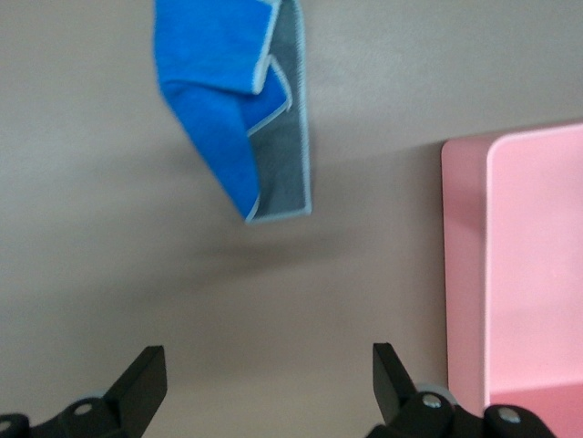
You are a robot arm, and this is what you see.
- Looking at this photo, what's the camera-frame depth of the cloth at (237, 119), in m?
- 0.299 meters from the camera.
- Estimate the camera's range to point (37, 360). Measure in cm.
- I'd say 39.9 centimeters.
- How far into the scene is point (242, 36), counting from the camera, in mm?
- Approximately 287 millimeters.
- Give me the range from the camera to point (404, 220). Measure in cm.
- About 35.3 centimeters from the camera.
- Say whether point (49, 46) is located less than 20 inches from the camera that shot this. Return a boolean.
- True
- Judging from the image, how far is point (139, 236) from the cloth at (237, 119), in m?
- Close to 0.160 meters.
